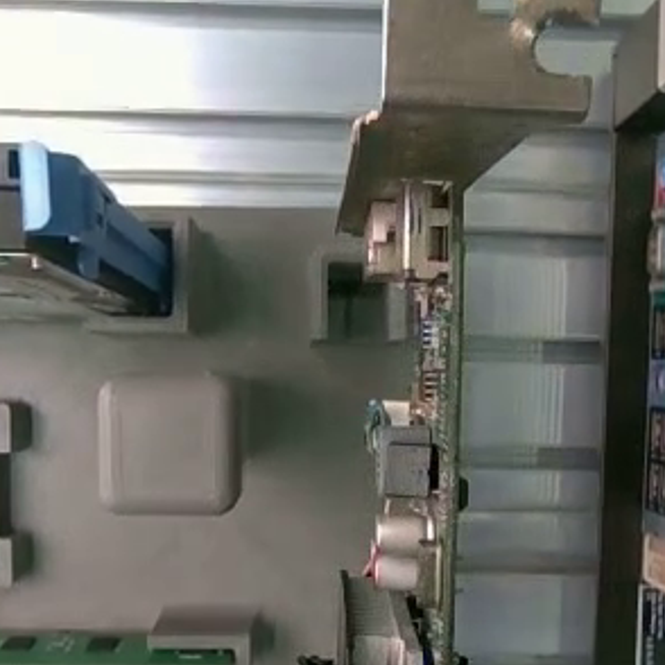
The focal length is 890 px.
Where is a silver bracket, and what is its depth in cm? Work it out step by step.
Location: (469, 89)
Opposite edges: (383, 98), (583, 117)
Apparent size = sqrt((583 - 383)^2 + (117 - 98)^2) = 201 px
True size ≈ 2.4 cm
Depth = focal length * true size / apparent size = 890 * 2.4 / 201 = 10.6 cm
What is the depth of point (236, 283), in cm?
32.1
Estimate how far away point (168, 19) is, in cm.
32.1
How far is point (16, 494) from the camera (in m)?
0.322
